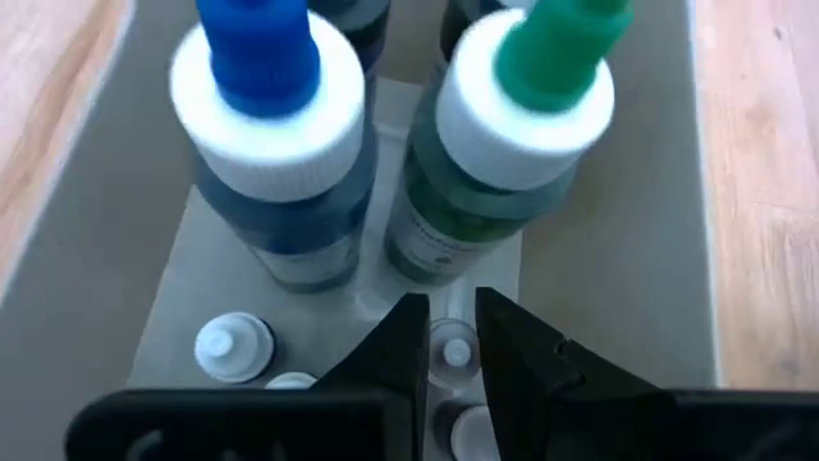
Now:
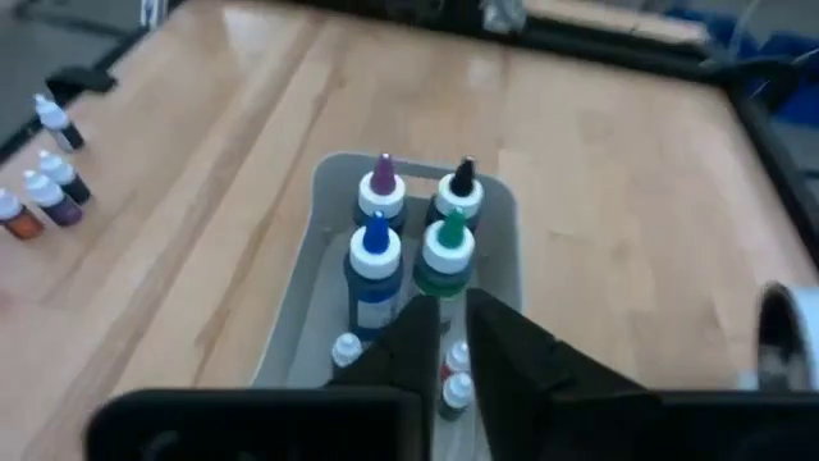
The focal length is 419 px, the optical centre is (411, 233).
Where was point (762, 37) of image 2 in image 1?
out of view
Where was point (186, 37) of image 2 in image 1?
out of view
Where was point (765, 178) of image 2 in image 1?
out of view
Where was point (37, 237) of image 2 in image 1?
out of view
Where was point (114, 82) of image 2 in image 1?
out of view
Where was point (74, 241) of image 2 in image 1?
out of view
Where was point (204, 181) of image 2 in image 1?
out of view
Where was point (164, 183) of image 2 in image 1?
out of view
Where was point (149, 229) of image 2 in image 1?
out of view
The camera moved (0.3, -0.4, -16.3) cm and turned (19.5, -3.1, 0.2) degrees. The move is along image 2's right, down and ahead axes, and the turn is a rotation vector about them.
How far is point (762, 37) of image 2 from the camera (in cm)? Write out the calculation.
In image 1: out of view, so can't triangulate
Depth by eye ~ 227.8 cm
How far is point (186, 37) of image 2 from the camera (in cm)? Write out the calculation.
In image 1: out of view, so can't triangulate
Depth by eye ~ 49.3 cm
